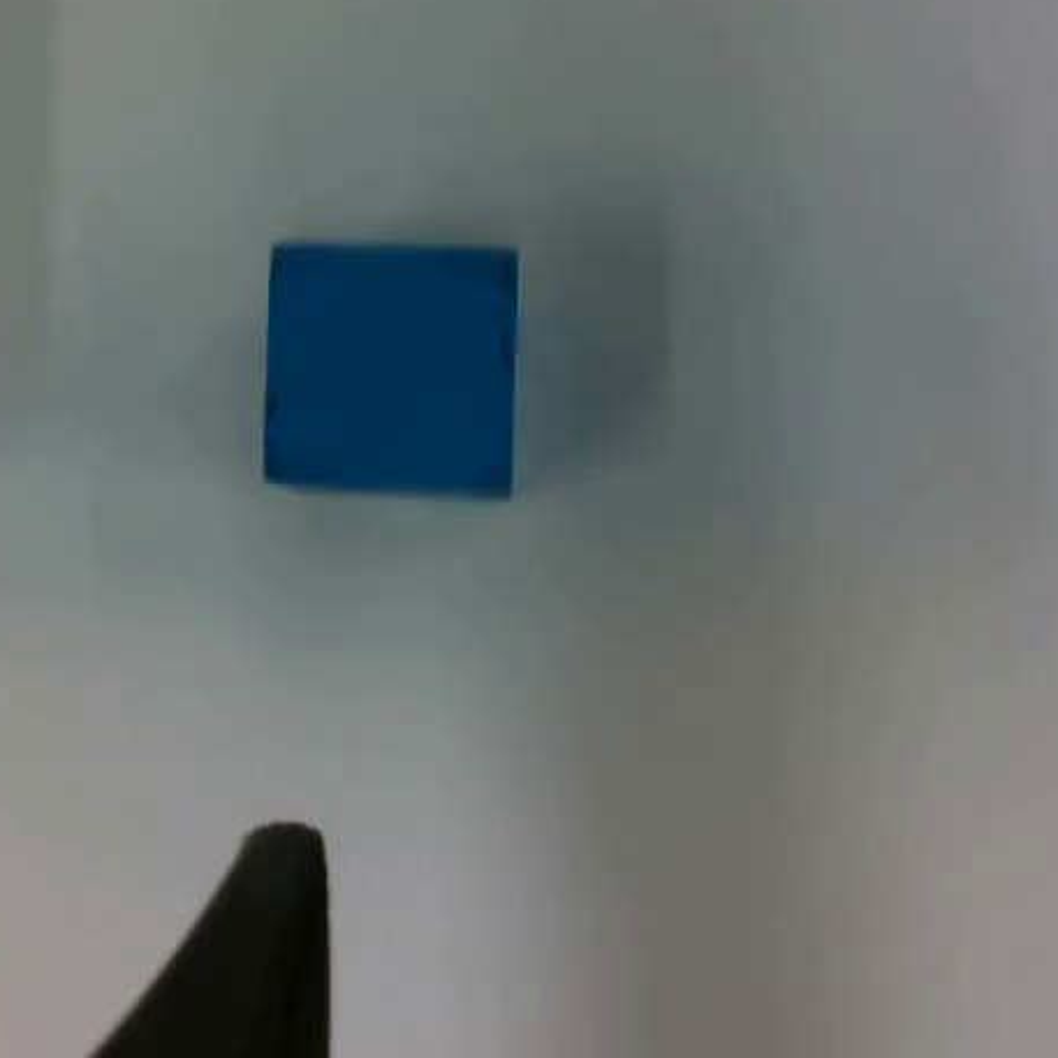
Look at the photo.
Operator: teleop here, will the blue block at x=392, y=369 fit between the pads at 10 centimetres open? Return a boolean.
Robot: True
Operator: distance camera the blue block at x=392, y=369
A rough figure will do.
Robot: 28 centimetres.
